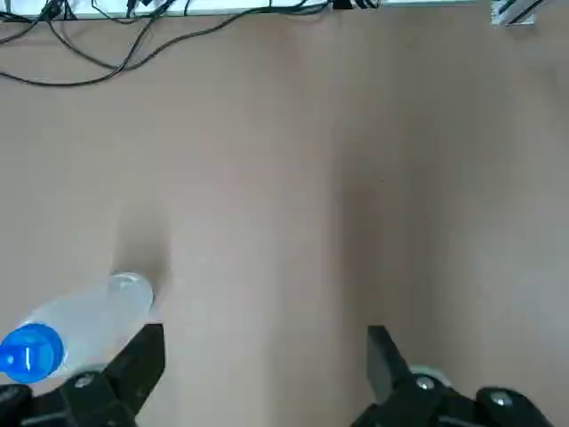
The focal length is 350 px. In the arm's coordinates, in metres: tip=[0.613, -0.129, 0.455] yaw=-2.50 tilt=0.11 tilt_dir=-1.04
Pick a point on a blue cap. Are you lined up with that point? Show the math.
Blue cap: at (32, 350)
Going straight down, the gripper lands at: (282, 243)
Error right in the image ≈ -0.267 m
Error up in the image ≈ -0.094 m
Image right, in the arm's axes = (cos(yaw), sin(yaw)) = (cos(-2.50), sin(-2.50)) = (-0.801, -0.598)
Image up, in the arm's axes = (-sin(yaw), cos(yaw)) = (0.598, -0.801)
Move = error right × image right + error up × image up = -0.267 × (-0.801, -0.598) + (-0.094) × (0.598, -0.801) = (0.158, 0.235) m
Goal = tip + move = (0.613, -0.129) + (0.158, 0.235) = (0.771, 0.106) m
Distance to move = √(0.158² + 0.235²) = 0.283 m
Lined up (within 0.02 m)? 0.283 ≥ 0.02, so no
